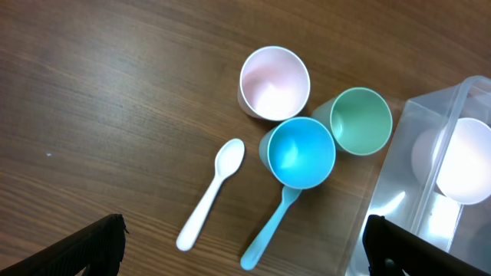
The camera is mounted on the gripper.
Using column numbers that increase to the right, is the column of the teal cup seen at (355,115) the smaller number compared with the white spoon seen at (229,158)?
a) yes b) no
b
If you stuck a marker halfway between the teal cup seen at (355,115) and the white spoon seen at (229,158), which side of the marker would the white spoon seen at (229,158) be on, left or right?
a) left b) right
a
